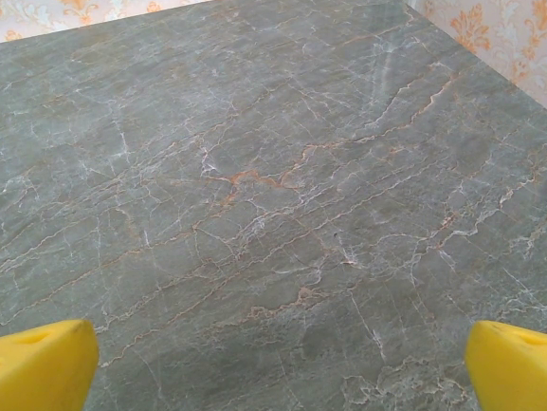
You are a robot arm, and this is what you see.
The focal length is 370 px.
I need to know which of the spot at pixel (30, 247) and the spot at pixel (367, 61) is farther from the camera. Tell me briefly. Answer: The spot at pixel (367, 61), I'd say.
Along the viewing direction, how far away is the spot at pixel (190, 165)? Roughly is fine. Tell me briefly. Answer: I'd estimate 230 millimeters.
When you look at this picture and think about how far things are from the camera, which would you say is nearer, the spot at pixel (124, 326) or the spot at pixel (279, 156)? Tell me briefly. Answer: The spot at pixel (124, 326) is nearer the lens.
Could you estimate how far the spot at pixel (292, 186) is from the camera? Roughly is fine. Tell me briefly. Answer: The spot at pixel (292, 186) sits about 212 millimeters away.
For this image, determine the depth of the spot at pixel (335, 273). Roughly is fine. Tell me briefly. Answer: About 175 millimeters from the camera.
